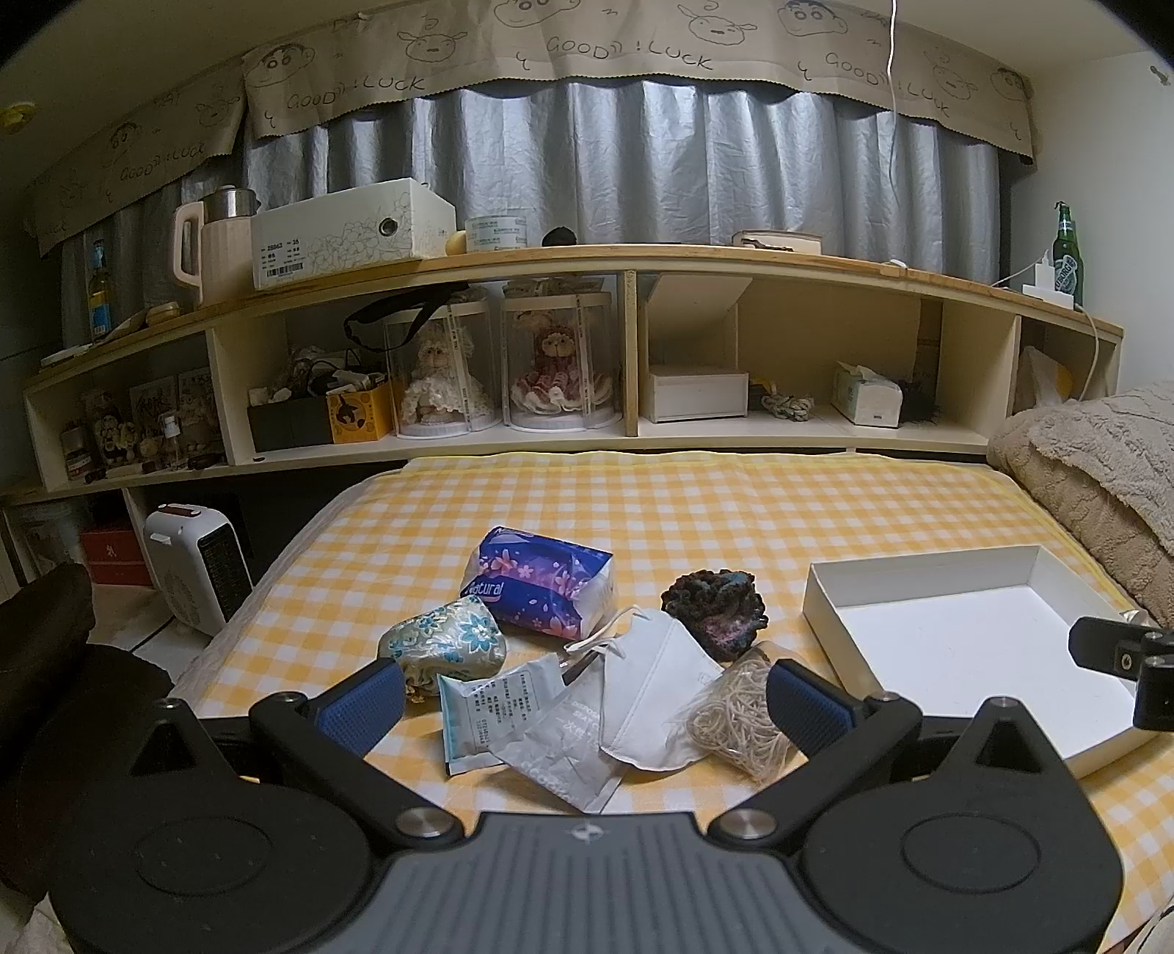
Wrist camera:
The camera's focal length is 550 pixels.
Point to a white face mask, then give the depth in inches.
[657, 687], 14.7 inches
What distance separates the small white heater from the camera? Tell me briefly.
Close to 27.2 inches.
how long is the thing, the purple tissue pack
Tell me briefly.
Estimated 5.2 inches.
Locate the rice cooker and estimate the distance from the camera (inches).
There isn't a rice cooker in this view.
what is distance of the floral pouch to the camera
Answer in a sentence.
Its depth is about 15.0 inches.
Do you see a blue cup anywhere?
No
